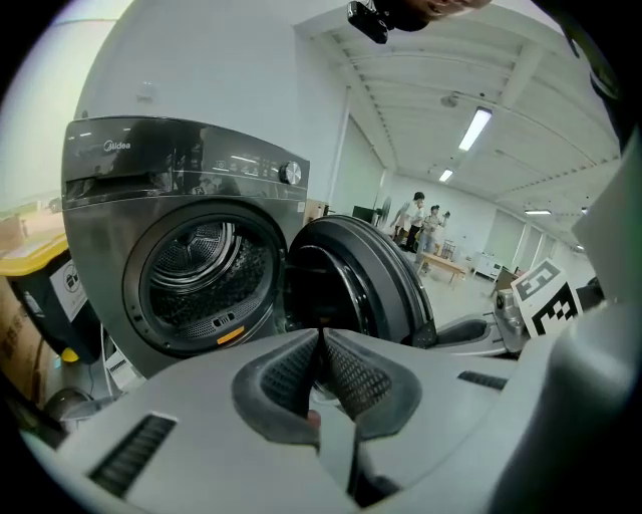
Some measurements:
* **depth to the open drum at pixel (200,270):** 0.683 m
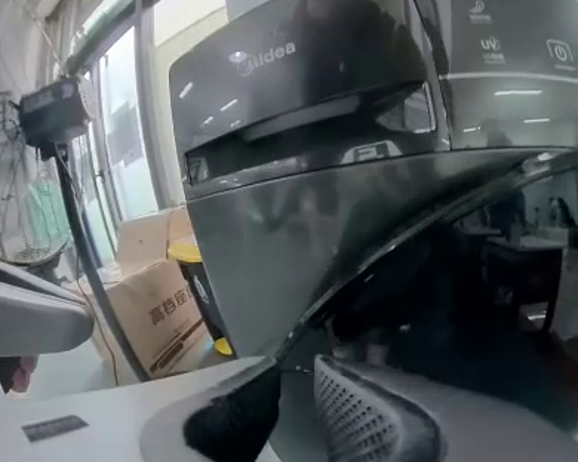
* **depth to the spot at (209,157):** 0.179 m
